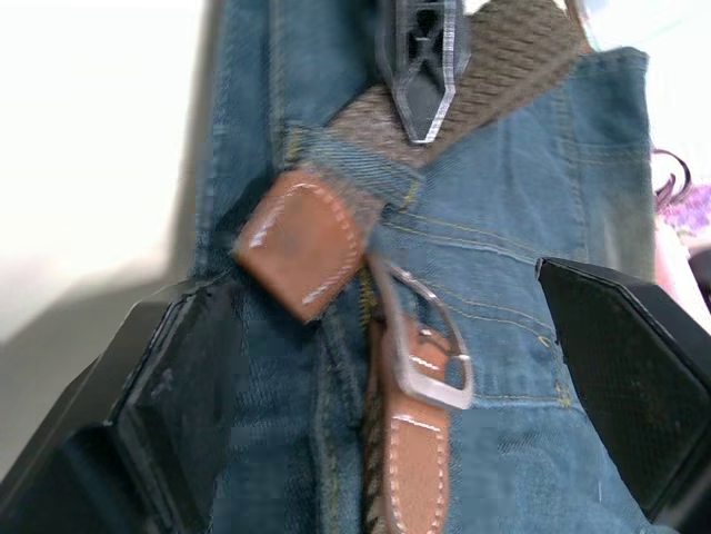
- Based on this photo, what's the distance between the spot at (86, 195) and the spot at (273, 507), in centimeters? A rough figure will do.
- It's about 8 centimeters.
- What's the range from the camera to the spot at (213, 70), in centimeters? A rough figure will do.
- Its depth is about 12 centimeters.
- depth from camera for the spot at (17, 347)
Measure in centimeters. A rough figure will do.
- Depth: 8 centimeters.
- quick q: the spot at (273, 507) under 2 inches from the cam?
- No.
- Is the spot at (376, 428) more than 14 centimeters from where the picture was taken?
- No.
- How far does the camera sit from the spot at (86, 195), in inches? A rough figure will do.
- The spot at (86, 195) sits about 4 inches away.
